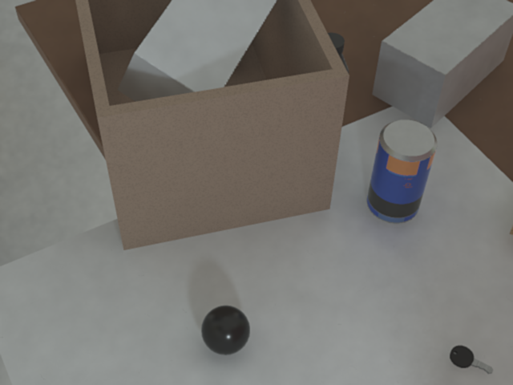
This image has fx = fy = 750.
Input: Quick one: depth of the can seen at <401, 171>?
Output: About 33.8 inches from the camera.
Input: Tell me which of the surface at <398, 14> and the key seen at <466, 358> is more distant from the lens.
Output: The surface at <398, 14> is the farther one.
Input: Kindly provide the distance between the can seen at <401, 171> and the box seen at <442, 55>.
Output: I get 8.7 inches.
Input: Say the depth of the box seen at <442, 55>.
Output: 39.1 inches from the camera.
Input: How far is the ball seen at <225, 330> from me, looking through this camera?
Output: Depth: 30.7 inches.
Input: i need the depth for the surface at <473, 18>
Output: 41.2 inches.
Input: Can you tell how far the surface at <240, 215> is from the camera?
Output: I'd estimate 35.8 inches.
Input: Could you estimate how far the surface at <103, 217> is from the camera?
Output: It's roughly 74.1 inches from the lens.
